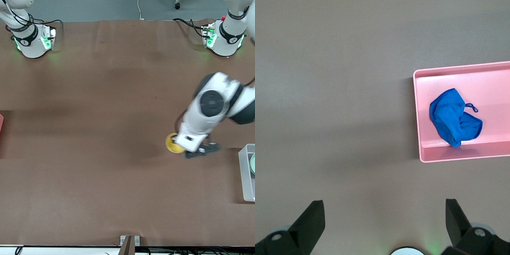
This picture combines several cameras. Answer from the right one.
> Could you tell me the side and height adjustment to line the gripper up with the cloth at pixel 453,122?
The offset is 0.162 metres right and 0.029 metres up.
> I need to know whether the pink bin at pixel 477,154 is less than 0.8 metres from the hand's fingertips.
yes
> Looking at this photo, what's the depth of the cloth at pixel 453,122?
About 0.553 metres from the camera.
